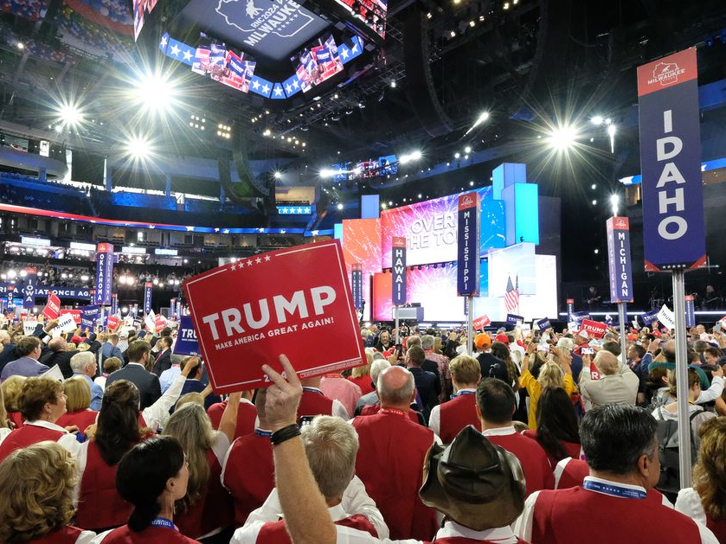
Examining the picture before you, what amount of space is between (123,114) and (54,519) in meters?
30.6

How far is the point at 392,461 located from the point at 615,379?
8.97ft

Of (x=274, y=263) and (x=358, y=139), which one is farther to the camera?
(x=358, y=139)

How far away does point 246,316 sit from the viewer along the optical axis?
1.78 meters

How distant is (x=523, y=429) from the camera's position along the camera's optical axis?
12.8 feet

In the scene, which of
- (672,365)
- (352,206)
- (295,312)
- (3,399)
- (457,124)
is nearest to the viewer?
(295,312)

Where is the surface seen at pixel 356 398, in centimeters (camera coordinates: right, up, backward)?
(-7, -129, -487)

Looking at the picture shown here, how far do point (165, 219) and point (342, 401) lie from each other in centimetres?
3963

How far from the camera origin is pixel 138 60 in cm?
1929

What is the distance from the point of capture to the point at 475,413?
3971 mm

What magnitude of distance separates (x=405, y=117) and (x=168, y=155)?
2333 centimetres

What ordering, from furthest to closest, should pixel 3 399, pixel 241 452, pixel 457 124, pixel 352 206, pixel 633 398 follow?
pixel 352 206, pixel 457 124, pixel 633 398, pixel 3 399, pixel 241 452

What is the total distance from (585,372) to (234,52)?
17.8 m

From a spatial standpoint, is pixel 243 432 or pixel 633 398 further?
pixel 633 398

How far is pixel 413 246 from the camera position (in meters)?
27.8

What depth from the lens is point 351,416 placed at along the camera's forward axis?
194 inches

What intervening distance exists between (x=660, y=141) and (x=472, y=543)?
11.2 feet

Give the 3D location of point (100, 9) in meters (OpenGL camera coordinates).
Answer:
(-9.41, 9.36, -17.34)

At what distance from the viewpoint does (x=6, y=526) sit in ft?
5.42

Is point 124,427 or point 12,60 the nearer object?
point 124,427

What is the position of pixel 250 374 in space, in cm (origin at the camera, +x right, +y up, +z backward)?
(-42, -38, -178)

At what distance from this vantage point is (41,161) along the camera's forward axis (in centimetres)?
3559

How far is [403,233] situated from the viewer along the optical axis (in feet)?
94.2
